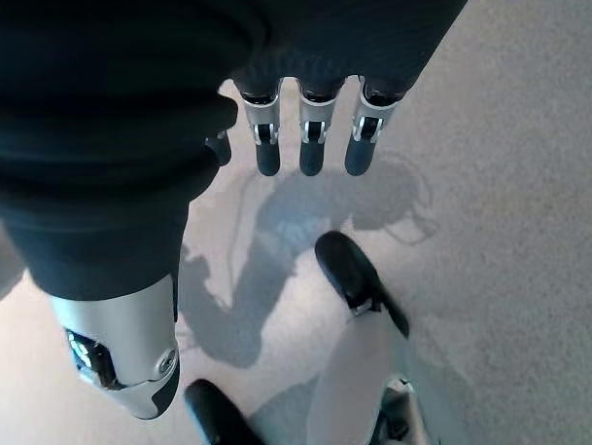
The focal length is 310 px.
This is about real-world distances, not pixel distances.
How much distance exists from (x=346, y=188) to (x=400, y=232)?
0.369ft

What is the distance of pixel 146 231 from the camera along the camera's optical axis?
10.7 centimetres

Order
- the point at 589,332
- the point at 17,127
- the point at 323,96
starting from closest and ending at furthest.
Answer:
the point at 17,127 → the point at 323,96 → the point at 589,332

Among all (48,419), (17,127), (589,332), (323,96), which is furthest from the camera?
(48,419)

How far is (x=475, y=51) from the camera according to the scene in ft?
1.636

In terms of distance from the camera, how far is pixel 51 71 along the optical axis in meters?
0.062

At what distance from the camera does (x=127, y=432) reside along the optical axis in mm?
588

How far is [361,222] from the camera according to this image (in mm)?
525

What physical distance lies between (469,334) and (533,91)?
37.0 centimetres

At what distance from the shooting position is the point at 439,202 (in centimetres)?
50.1

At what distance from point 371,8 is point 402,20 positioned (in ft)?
0.036

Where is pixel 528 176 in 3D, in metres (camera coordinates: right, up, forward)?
(0.338, 0.066, 0.478)

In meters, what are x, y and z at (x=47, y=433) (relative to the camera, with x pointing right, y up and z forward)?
(-0.549, -0.466, 0.631)

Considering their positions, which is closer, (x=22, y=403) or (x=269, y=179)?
(x=269, y=179)

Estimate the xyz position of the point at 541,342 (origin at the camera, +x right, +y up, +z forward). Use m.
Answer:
(0.355, -0.174, 0.461)

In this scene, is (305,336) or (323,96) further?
(305,336)

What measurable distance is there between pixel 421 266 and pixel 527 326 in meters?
0.165

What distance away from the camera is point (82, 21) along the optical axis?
6.0 centimetres

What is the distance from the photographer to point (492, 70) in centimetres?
49.3

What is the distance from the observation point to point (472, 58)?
0.499 metres

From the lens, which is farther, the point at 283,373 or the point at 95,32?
the point at 283,373

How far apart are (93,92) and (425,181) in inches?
20.08

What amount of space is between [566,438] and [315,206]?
49.7cm
